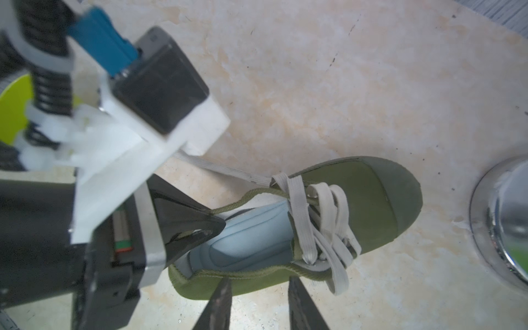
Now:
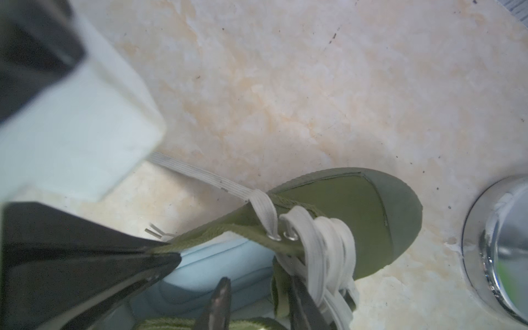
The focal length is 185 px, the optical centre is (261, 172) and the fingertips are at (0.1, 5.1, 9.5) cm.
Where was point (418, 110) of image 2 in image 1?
[412, 108]
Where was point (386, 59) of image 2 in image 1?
[379, 71]
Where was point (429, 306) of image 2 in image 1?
[444, 281]
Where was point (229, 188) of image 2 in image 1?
[257, 180]
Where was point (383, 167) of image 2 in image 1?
[385, 158]
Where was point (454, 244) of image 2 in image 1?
[461, 222]
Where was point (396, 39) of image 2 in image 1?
[386, 55]
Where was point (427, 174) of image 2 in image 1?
[427, 161]
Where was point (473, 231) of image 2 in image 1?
[479, 209]
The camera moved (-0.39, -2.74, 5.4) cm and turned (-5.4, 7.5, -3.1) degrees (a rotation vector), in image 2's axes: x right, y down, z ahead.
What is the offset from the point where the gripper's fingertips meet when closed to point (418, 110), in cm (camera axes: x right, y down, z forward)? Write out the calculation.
In image 1: (412, 108)
Lens distortion: small
With the camera's turn undone = (412, 108) rotated by (5.4, -7.5, 3.1) degrees = (383, 102)
Disparity in x = 383 - 418 = -35 px
Pixels from centre = 383 - 261 = 122 px
Depth = (focal length × move right - pixels from centre × move ahead) / disparity = (185 × (-0.39) - 122 × 5.4) / (-35) = (-72.15 - 658.8) / (-35) = -730.95 / (-35) = 20.9 cm
Right of the camera ≈ 17.8 cm
Down from the camera ≈ -6.6 cm
Offset = (right, down, depth) - fingertips = (17.8, -6.6, 20.9) - (0.1, 5.1, 9.5) = (17.7, -11.7, 11.4) cm
Would closing now pinch that exact spot? no
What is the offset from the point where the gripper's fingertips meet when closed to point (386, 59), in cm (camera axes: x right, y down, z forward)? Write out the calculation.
In image 1: (379, 71)
Lens distortion: small
With the camera's turn undone = (379, 71) rotated by (5.4, -7.5, 3.1) degrees = (358, 62)
Disparity in x = 358 - 386 = -28 px
Pixels from centre = 358 - 261 = 97 px
Depth = (focal length × move right - pixels from centre × move ahead) / disparity = (185 × (-0.39) - 97 × 5.4) / (-28) = (-72.15 - 523.8) / (-28) = -595.95 / (-28) = 21.3 cm
Right of the camera ≈ 14.5 cm
Down from the camera ≈ -12.2 cm
Offset = (right, down, depth) - fingertips = (14.5, -12.2, 21.3) - (0.1, 5.1, 9.5) = (14.4, -17.3, 11.8) cm
Would closing now pinch that exact spot? no
